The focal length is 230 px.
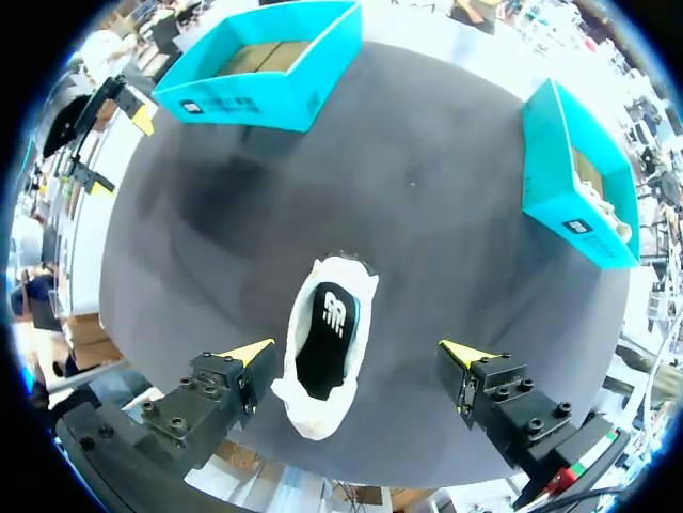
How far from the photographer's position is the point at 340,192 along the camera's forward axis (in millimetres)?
331

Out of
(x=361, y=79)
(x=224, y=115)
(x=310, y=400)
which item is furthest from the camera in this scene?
(x=361, y=79)

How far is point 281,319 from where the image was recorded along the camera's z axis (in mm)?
326

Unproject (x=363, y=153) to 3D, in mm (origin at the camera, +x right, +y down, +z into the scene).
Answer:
(10, -177, 333)

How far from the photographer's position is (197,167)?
13.33 inches

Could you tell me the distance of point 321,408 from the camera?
0.781ft

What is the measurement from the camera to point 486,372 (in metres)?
0.06

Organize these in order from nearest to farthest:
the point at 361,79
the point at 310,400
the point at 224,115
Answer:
the point at 310,400 → the point at 224,115 → the point at 361,79

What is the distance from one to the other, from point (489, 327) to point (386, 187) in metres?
0.29

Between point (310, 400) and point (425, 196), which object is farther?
point (425, 196)

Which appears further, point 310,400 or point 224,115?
point 224,115

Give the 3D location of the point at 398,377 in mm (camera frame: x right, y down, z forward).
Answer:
(66, 183, 321)

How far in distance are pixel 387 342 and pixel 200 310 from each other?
1.092ft

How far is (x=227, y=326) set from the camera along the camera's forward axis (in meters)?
0.33

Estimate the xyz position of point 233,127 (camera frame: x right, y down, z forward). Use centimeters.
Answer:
(-24.8, -27.0, 34.0)

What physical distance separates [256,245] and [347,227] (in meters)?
0.15

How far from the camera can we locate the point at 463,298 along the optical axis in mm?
323

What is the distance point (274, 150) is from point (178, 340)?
41.3 centimetres

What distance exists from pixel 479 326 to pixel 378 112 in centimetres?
40.7

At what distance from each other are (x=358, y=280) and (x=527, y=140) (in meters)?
0.46

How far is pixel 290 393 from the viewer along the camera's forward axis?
0.763 feet

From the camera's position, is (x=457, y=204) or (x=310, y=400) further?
(x=457, y=204)

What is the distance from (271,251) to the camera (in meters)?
0.33
